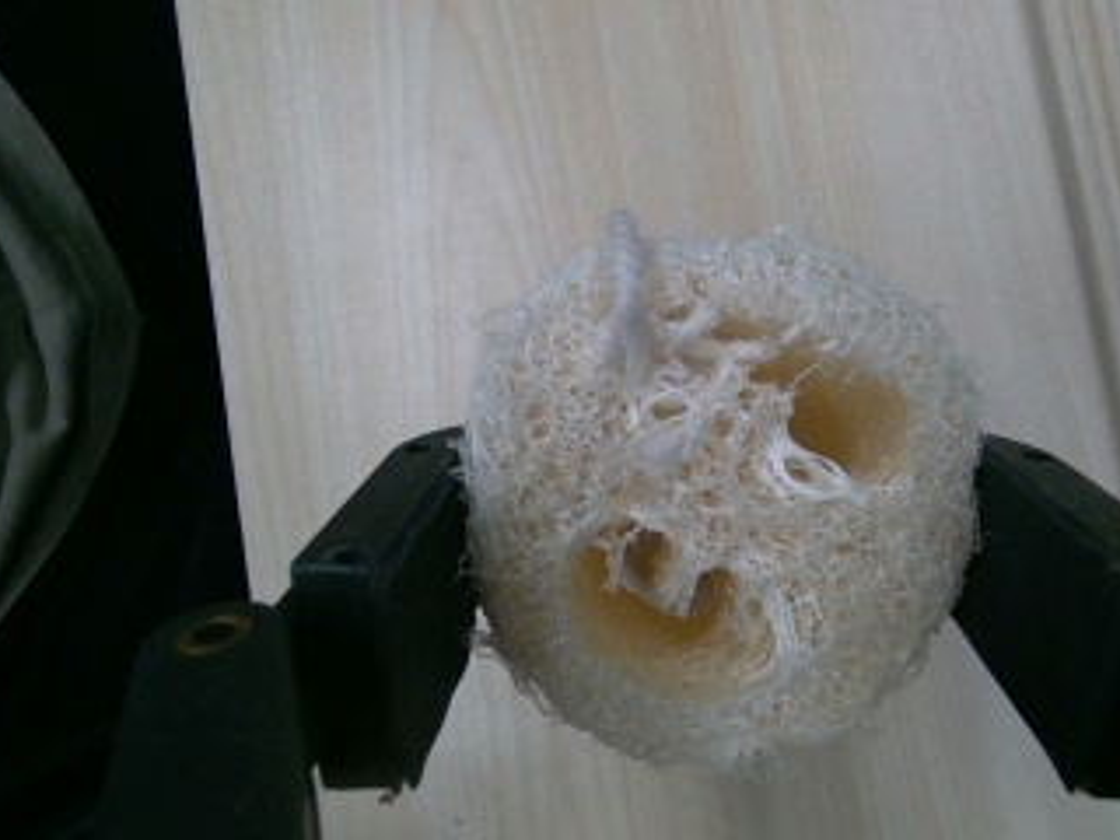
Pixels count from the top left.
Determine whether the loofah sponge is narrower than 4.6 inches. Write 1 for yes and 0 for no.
1
